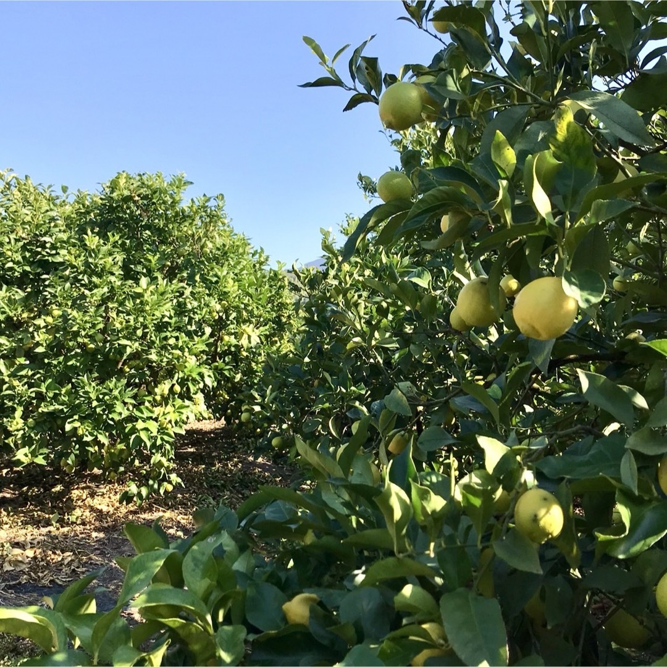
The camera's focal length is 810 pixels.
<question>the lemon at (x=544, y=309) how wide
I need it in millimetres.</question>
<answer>65 millimetres</answer>
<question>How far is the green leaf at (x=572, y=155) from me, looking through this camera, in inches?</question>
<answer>34.3 inches</answer>
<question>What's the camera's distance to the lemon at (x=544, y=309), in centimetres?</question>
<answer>87.1 centimetres</answer>
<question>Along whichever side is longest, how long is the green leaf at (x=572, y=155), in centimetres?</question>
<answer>10.6 centimetres</answer>
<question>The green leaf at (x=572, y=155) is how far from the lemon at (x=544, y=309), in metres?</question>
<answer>0.168 metres</answer>
